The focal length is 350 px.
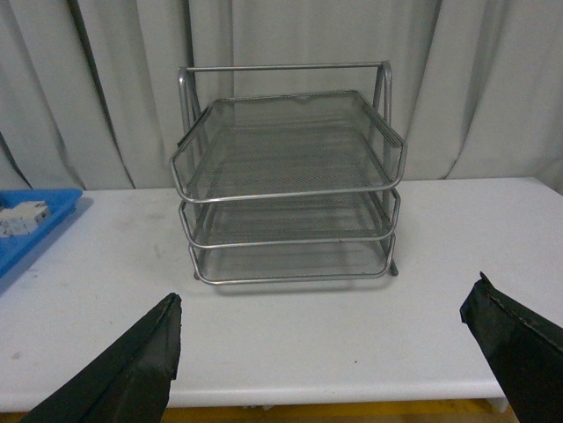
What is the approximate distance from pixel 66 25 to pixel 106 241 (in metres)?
0.36

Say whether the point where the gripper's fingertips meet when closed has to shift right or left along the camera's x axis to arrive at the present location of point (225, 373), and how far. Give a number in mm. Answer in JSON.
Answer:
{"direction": "left", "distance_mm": 69}

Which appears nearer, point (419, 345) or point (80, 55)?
point (419, 345)

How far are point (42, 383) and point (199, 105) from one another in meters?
0.48

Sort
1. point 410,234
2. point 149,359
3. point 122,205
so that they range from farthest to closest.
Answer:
point 122,205 → point 410,234 → point 149,359

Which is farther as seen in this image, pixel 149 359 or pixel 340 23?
pixel 340 23

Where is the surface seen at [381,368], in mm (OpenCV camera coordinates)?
(107, 164, 374)

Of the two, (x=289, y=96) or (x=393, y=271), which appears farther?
(x=289, y=96)

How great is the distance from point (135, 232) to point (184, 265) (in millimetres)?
148

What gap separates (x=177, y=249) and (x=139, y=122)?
0.27 metres

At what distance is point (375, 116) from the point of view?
18.83 inches

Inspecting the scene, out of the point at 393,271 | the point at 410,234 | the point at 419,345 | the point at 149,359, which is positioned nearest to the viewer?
the point at 149,359

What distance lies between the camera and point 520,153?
28.03 inches

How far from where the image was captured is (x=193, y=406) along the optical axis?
1.175 feet

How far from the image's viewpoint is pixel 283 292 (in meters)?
0.48

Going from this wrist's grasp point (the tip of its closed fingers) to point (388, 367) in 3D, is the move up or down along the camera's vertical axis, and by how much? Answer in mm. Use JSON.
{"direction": "down", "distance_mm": 141}

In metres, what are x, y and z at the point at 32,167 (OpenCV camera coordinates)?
(-0.519, -0.099, 0.721)

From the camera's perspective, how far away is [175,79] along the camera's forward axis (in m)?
0.61

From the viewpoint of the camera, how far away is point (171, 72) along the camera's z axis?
60.2 cm

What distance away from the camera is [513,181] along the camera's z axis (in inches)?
29.16

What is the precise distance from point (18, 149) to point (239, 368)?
0.65m

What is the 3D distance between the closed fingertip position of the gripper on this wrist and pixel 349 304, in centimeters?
37.8

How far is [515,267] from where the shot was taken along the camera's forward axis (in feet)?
1.68

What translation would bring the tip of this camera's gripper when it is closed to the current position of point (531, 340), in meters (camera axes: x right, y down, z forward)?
(0.047, 0.005, -0.024)

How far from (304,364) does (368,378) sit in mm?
68

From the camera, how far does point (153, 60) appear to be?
0.59 m

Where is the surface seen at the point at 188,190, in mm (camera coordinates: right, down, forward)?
(-104, -28, 391)
